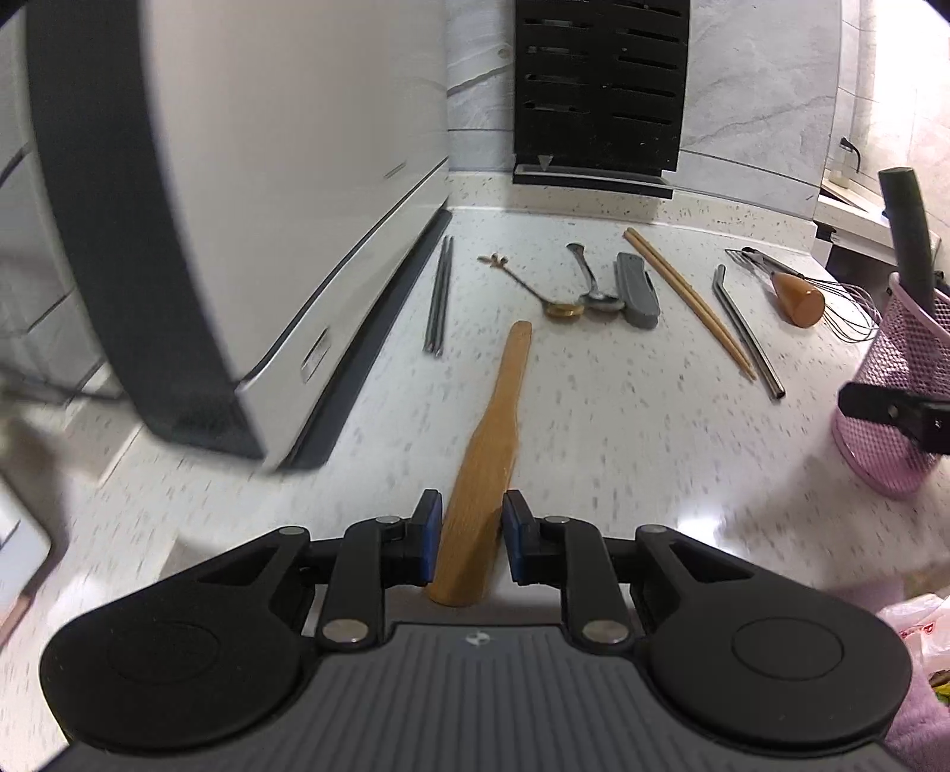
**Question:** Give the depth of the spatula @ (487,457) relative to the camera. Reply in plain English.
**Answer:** That's 18.7 cm.

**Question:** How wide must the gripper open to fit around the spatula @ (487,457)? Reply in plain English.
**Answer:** I'd put it at 2.2 cm.

